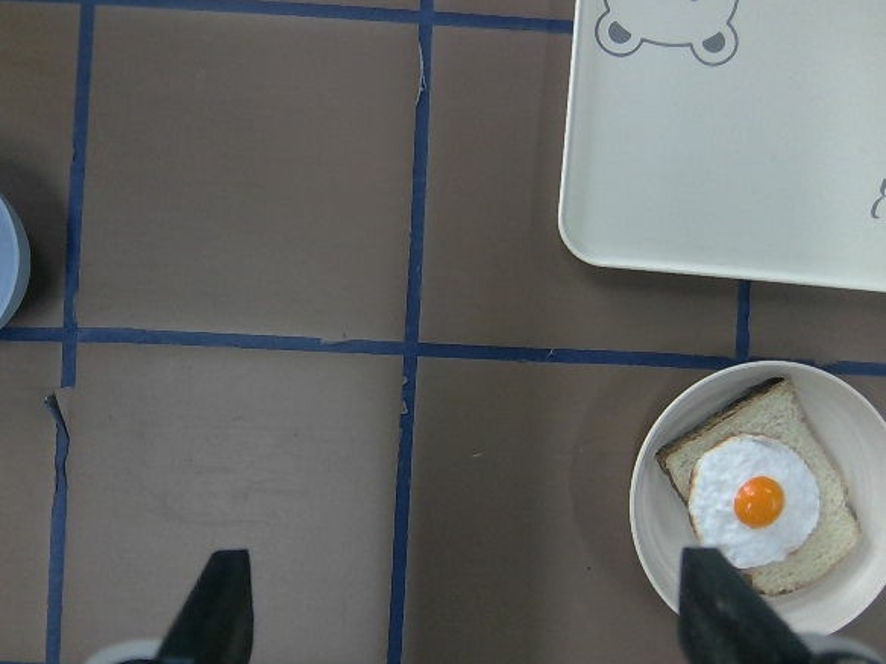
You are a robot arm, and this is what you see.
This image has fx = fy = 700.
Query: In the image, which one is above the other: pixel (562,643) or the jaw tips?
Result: the jaw tips
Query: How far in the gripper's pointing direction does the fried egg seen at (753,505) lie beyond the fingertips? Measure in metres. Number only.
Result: 0.31
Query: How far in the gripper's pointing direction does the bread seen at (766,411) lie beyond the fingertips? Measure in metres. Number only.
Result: 0.33
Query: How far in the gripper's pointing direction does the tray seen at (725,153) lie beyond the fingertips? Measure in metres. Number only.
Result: 0.37
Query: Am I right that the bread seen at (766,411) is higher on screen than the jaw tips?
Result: yes
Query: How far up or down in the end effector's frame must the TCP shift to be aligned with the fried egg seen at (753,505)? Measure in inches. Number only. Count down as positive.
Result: 4
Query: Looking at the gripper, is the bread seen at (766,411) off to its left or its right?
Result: right
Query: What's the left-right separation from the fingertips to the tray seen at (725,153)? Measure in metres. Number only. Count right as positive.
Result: 0.22
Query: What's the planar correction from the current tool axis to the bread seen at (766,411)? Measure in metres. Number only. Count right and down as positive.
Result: 0.24, 0.05
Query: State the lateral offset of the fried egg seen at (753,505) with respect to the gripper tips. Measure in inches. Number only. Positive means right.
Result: 9
